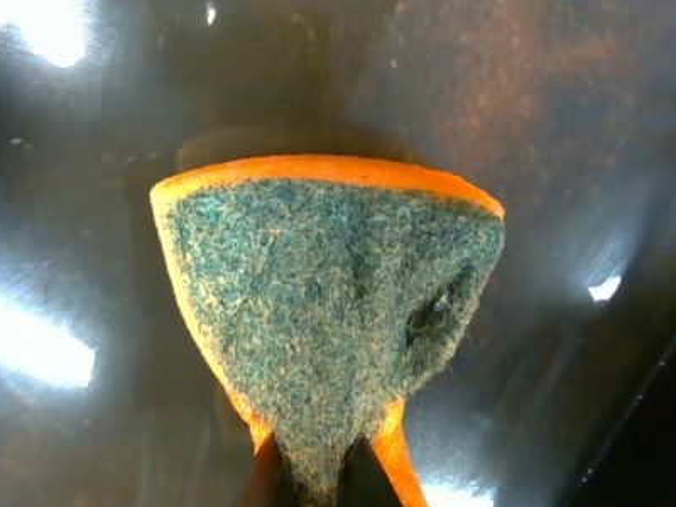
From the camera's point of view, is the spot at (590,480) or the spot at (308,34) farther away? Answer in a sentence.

Between the spot at (308,34) and the spot at (590,480), the one lying at greater depth is the spot at (590,480).

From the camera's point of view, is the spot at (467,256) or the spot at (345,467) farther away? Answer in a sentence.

Between the spot at (345,467) and the spot at (467,256), the one lying at greater depth is the spot at (467,256).

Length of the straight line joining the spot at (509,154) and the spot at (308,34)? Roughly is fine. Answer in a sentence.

The vector from the spot at (509,154) to the spot at (308,34) has a length of 50 millimetres.

